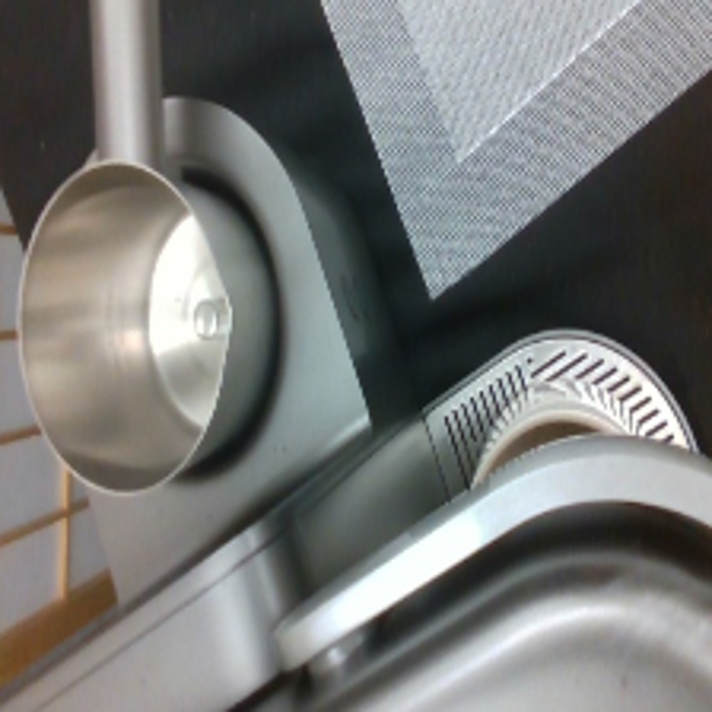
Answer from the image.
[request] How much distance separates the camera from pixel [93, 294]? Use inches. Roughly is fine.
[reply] It's 14 inches away.
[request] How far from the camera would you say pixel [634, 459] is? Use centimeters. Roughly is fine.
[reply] Estimated at 17 centimeters.
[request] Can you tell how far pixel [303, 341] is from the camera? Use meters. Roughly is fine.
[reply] Pixel [303, 341] sits about 0.35 meters away.
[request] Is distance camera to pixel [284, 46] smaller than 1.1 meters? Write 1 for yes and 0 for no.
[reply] 1
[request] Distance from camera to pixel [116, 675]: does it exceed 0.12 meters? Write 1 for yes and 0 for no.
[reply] 1
